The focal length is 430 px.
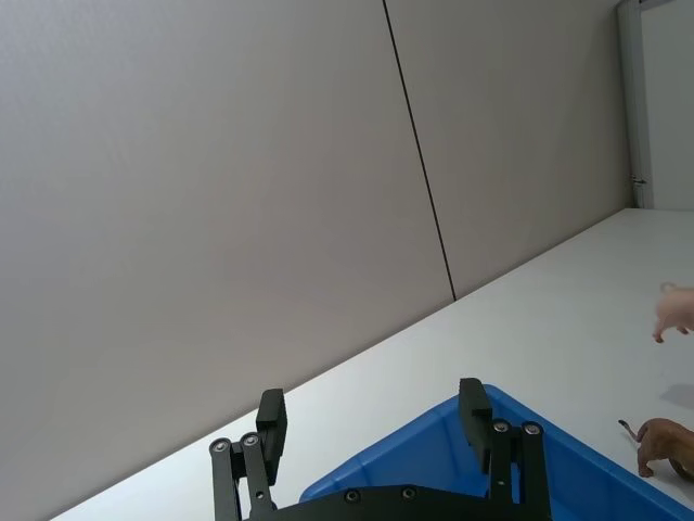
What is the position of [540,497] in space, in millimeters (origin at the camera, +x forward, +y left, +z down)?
(122, -55, 70)

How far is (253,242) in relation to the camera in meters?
0.49

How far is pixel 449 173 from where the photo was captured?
0.61 metres

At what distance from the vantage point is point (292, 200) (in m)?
0.51

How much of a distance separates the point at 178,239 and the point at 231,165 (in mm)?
98

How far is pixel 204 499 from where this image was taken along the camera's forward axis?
39.9cm

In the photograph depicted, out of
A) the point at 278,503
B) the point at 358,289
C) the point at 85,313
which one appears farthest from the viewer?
the point at 358,289

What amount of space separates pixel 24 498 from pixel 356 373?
35.8 centimetres

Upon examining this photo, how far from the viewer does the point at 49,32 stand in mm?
381

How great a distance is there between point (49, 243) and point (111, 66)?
17.9cm

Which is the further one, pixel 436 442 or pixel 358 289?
pixel 358 289

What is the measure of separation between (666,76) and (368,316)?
61.2cm

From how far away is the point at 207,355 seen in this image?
1.587 feet

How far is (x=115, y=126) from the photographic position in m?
0.41

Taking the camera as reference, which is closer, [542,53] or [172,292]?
[172,292]

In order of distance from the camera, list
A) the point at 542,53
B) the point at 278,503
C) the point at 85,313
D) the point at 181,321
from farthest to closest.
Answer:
1. the point at 542,53
2. the point at 181,321
3. the point at 85,313
4. the point at 278,503

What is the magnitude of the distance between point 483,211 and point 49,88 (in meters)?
0.55

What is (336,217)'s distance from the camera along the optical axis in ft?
1.76

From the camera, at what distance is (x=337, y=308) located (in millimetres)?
555

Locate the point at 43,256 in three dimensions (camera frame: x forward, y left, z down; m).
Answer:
(0.400, 0.288, 0.003)

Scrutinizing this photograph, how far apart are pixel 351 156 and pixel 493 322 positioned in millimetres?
284

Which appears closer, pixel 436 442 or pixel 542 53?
pixel 436 442

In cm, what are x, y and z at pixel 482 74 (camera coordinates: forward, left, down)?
(60.6, -19.0, -25.6)
